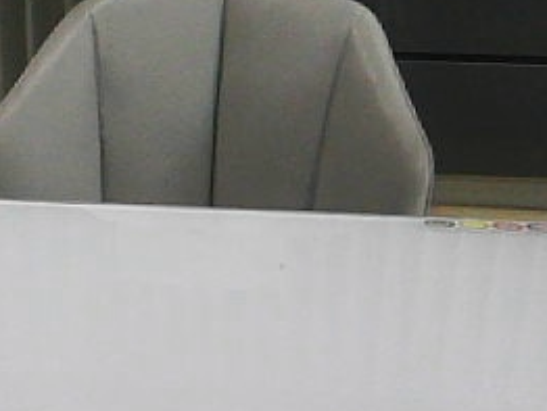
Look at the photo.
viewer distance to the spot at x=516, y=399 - 23.1in.
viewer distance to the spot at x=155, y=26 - 45.7in.
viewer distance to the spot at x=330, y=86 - 44.3in.
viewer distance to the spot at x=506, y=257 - 31.8in.
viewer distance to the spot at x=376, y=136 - 42.0in.
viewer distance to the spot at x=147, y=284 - 28.4in.
